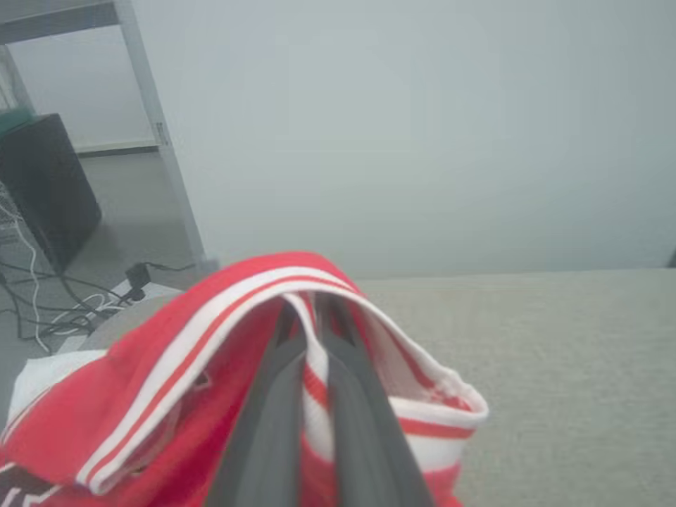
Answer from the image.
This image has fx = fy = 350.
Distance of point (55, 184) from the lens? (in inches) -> 47.6 in.
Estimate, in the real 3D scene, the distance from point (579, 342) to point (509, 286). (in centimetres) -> 9.5 cm
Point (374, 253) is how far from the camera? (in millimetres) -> 679 mm or so.
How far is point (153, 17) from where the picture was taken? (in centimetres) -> 48.6 cm or so.
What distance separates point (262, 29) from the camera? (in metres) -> It's roughly 0.494 m from the lens.
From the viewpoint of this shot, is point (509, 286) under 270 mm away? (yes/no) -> no
